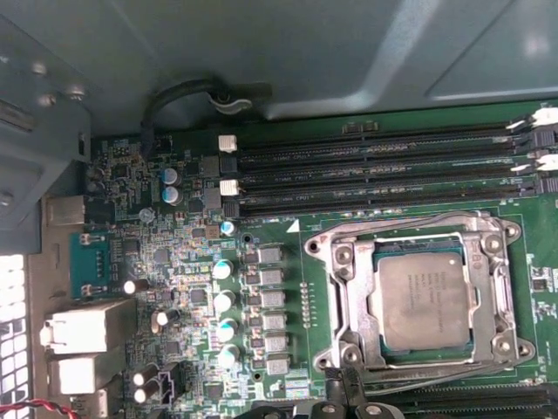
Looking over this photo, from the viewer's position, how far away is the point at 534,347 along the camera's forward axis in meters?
0.16

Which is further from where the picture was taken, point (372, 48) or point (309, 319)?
point (309, 319)

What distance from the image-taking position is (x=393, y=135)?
16.8 centimetres

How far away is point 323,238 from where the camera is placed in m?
0.17

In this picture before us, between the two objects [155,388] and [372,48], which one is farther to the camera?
[155,388]

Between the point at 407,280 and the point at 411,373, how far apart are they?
4.5 centimetres

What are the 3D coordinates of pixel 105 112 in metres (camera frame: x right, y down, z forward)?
(-0.075, -0.044, 0.147)

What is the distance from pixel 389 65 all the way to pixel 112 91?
4.16 inches

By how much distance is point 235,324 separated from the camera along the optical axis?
0.542 ft

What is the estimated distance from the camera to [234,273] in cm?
16.9

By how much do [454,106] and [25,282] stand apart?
0.681 feet

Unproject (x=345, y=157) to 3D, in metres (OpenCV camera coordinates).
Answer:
(0.032, -0.027, 0.168)

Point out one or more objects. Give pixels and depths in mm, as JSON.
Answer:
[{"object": "cpu", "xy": [424, 301], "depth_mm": 156}]

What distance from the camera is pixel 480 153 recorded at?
165mm

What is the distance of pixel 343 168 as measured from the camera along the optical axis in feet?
0.55

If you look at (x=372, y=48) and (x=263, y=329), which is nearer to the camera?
(x=372, y=48)

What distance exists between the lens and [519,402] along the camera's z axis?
156 millimetres

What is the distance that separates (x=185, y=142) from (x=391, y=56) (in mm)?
103
